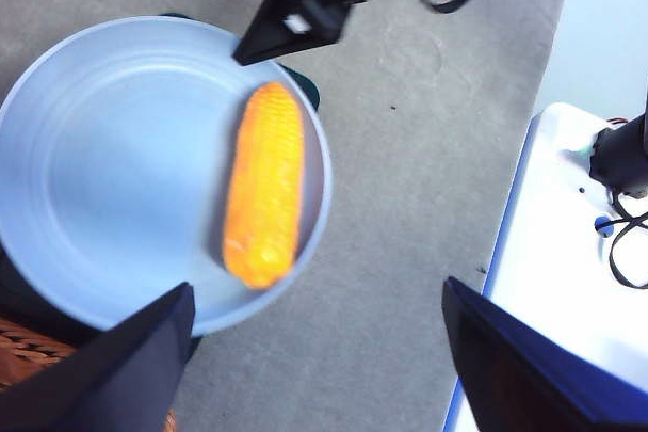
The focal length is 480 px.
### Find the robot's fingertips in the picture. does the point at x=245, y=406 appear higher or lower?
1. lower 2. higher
1

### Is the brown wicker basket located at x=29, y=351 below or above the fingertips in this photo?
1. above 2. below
2

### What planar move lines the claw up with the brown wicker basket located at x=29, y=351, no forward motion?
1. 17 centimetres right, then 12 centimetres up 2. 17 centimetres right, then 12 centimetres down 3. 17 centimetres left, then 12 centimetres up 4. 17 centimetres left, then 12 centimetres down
4

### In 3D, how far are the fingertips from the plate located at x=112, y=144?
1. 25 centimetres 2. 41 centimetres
1

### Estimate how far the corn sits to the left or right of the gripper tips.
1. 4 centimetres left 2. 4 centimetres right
1

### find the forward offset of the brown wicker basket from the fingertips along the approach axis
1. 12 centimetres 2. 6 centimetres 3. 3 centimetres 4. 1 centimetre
1

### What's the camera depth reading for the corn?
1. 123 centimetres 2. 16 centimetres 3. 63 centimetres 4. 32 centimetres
4

